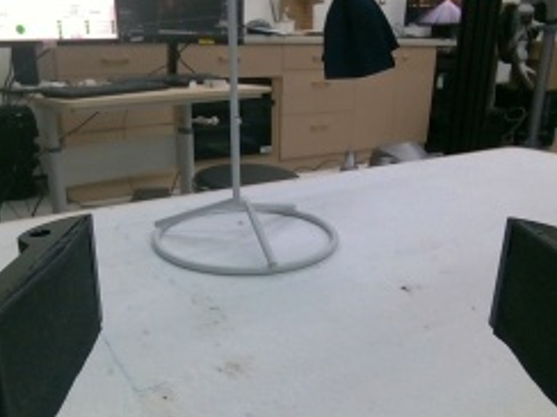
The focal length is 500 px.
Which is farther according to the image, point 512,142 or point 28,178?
point 512,142

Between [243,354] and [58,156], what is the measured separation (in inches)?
65.98

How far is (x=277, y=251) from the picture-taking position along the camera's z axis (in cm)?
35.3

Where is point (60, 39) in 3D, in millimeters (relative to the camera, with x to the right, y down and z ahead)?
(-724, -561, 1606)

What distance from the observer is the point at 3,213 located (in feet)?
7.798

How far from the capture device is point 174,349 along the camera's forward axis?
23.3 centimetres

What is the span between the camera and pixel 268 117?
2.997 m

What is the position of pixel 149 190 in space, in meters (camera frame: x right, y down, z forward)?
(-0.670, -0.094, 2.531)

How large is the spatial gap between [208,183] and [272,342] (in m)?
1.156

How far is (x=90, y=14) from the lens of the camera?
1.656 m

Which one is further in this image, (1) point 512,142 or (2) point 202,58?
(1) point 512,142

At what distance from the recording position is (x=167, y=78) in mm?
1830

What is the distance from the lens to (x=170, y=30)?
75.15 inches

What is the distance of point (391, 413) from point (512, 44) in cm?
357.6

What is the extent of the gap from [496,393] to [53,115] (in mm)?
1712

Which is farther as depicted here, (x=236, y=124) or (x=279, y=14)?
(x=279, y=14)

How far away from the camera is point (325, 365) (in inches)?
8.88

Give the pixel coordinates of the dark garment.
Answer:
(357, 14)
